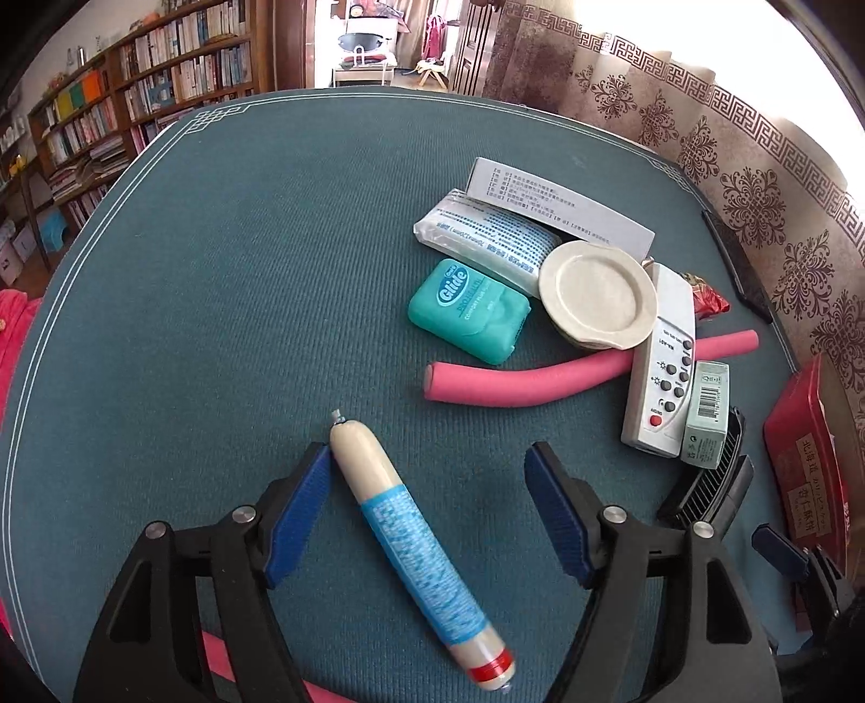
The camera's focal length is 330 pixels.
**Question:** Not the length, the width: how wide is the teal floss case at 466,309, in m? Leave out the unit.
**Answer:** 0.048

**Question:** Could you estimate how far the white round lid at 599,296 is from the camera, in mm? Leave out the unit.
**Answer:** 148

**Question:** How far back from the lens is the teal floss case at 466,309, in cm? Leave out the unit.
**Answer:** 14.2

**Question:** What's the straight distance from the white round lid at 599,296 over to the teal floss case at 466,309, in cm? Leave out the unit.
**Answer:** 7.0

